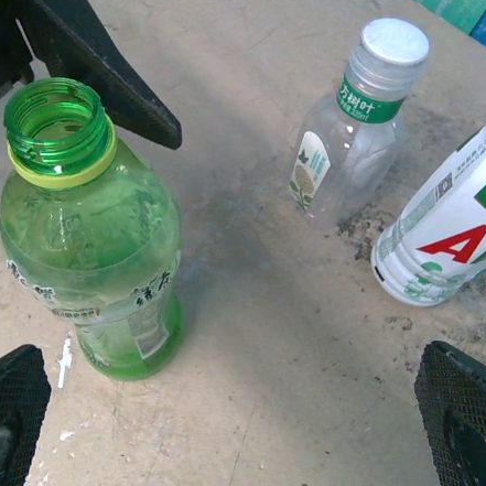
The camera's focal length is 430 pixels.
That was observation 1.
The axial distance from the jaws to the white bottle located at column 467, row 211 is 0.141 m.
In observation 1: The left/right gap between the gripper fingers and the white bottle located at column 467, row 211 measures 0.129 m right.
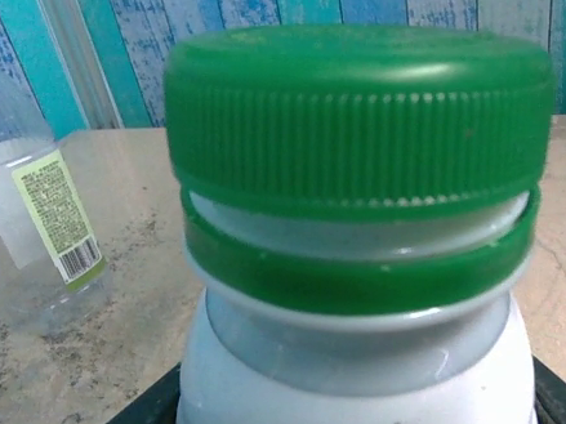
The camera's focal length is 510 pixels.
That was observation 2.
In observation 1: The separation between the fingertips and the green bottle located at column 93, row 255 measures 0.071 m.
